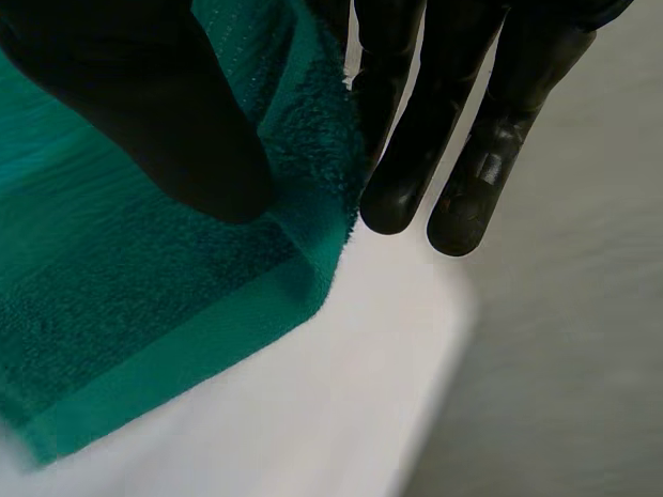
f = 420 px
As for the spot at pixel (465, 419) and the spot at pixel (412, 308), the farther away is the spot at pixel (465, 419).
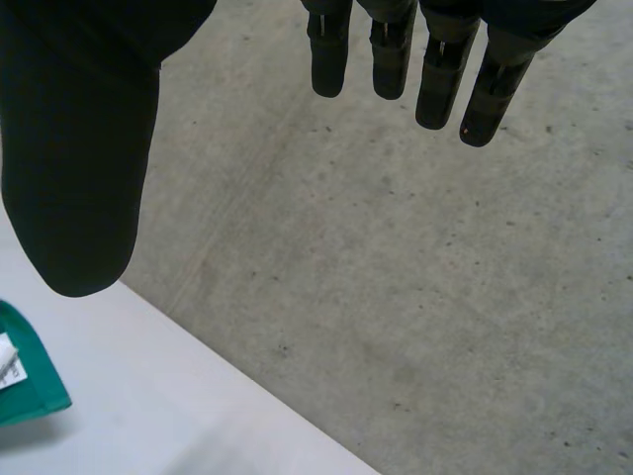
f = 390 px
As for the spot at pixel (260, 454) and the spot at pixel (226, 335), the farther away is the spot at pixel (226, 335).
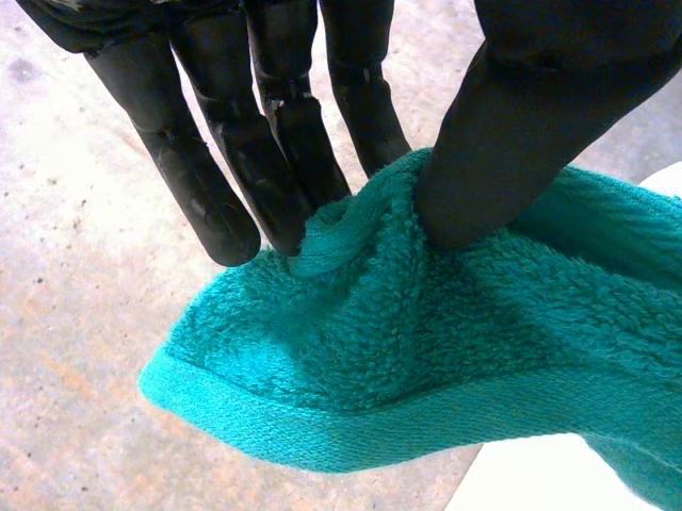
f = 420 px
As for the spot at pixel (95, 93) and the spot at pixel (109, 396), the farther away is the spot at pixel (95, 93).
